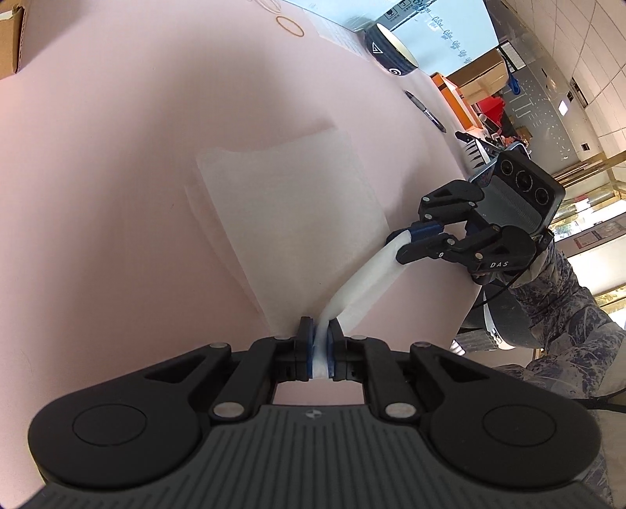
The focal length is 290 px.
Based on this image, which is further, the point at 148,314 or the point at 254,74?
the point at 254,74

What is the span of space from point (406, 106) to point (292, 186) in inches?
14.15

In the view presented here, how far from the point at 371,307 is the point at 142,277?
157mm

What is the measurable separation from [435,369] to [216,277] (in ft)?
0.362

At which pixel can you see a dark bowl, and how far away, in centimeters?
[391, 51], 39.4 centimeters

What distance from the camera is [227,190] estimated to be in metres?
0.164

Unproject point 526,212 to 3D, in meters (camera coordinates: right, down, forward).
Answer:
(0.206, -0.042, 0.228)

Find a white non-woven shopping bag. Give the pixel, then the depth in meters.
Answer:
[289,204], 0.193 meters

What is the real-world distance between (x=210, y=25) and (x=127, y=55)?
0.341 feet

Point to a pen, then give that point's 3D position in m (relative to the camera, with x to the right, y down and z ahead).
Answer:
[425,111], at (0.217, -0.279, 0.493)

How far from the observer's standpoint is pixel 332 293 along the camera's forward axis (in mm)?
193

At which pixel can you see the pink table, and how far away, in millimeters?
[117, 157], 123 millimeters

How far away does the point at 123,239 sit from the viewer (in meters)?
0.116

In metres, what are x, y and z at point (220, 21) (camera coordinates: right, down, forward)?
(-0.093, -0.234, 0.212)

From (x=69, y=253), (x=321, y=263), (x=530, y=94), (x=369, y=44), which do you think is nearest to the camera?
(x=69, y=253)

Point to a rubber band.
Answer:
(289, 26)

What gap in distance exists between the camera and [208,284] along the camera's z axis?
13.9 centimetres

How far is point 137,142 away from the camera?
0.133 meters

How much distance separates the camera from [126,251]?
11.6 centimetres

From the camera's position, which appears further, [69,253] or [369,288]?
[369,288]

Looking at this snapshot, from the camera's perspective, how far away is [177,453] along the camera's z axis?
41 millimetres

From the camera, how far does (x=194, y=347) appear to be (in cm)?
12.4
